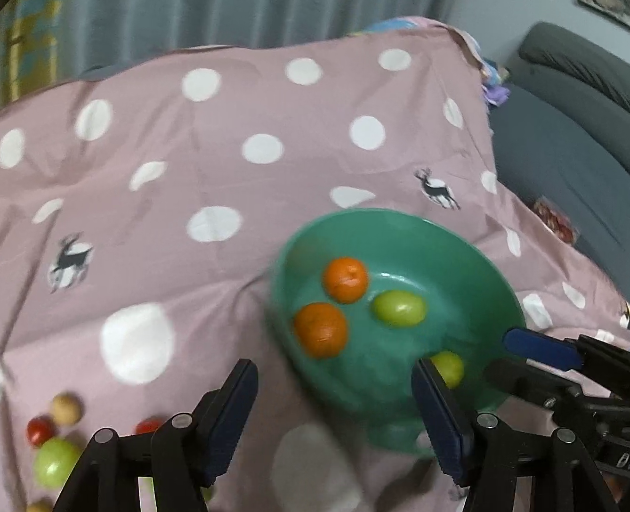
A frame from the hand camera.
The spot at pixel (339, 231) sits 27cm from the camera.
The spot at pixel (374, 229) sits 28cm from the camera.
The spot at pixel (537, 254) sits 47cm from the camera.
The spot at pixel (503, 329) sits 21cm from the camera.
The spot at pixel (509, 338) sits 15cm from the camera.
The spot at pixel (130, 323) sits 20cm from the camera.
